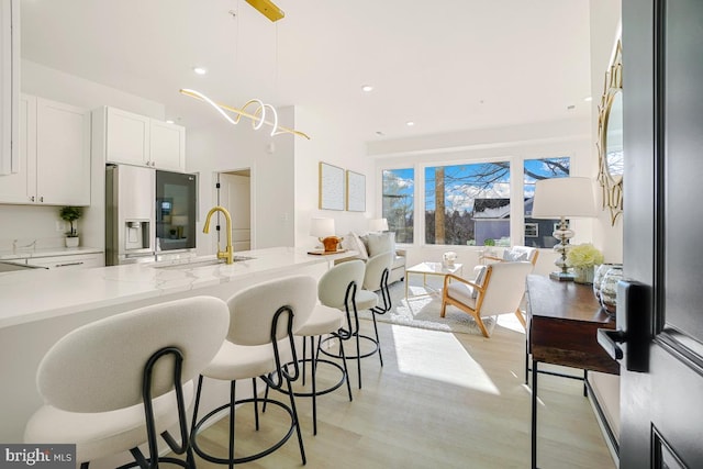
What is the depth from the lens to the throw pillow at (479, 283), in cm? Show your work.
Edges: (486, 265), (472, 297)
True span across the line of sight ≈ 38.1 cm
Span in the image = √((486 - 472)² + (297 - 265)²) = 35 px
Focal length ≈ 330 px
Distance from the camera = focal length × true span / span in the image = 330 × 38.1 / 35 = 359.2 cm
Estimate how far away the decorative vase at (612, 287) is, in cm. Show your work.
Edges: (617, 265), (607, 312)
True span across the line of sight ≈ 18.9 cm
Span in the image = √((617 - 607)² + (312 - 265)²) = 48 px
Distance from the camera = focal length × true span / span in the image = 330 × 18.9 / 48 = 129.9 cm
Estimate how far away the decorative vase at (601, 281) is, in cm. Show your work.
Edges: (621, 265), (594, 294)
True span across the line of sight ≈ 17.6 cm
Span in the image = √((621 - 594)² + (294 - 265)²) = 40 px
Distance from the camera = focal length × true span / span in the image = 330 × 17.6 / 40 = 145.2 cm
